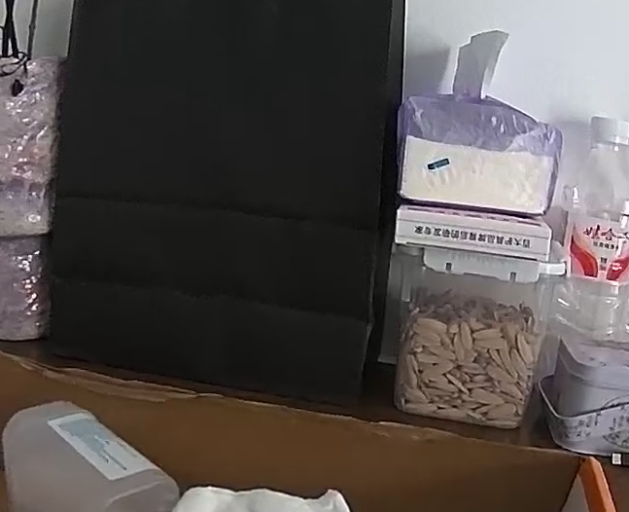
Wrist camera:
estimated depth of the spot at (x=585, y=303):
52.1 centimetres.
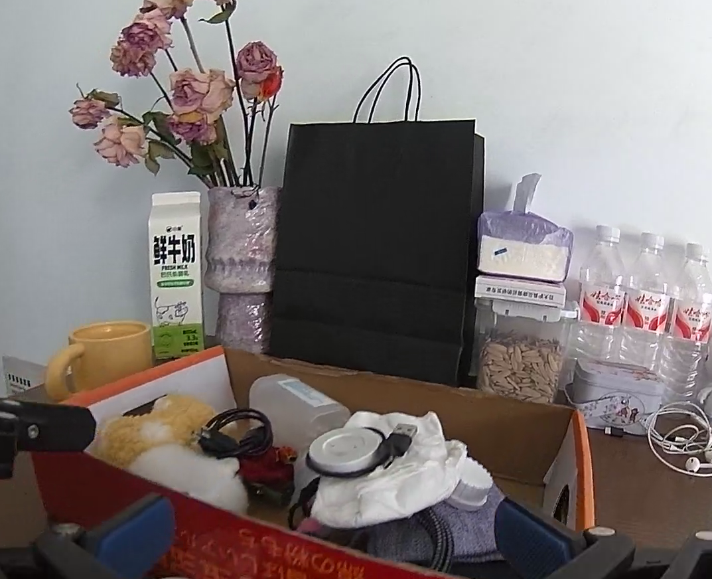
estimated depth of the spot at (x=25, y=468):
32.1 centimetres.
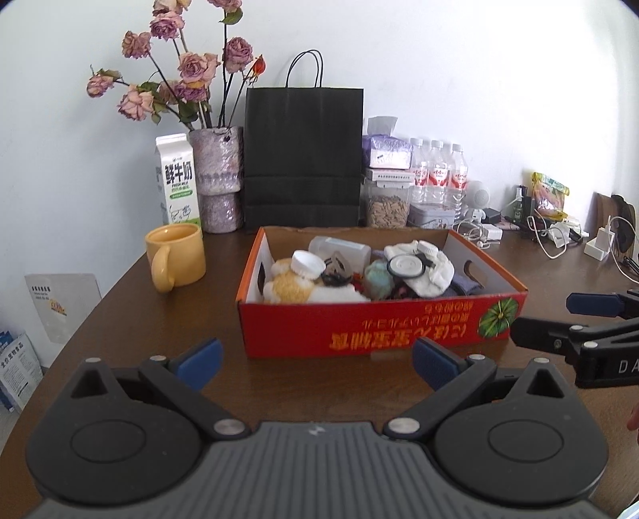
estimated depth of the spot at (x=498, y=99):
65.6 centimetres.
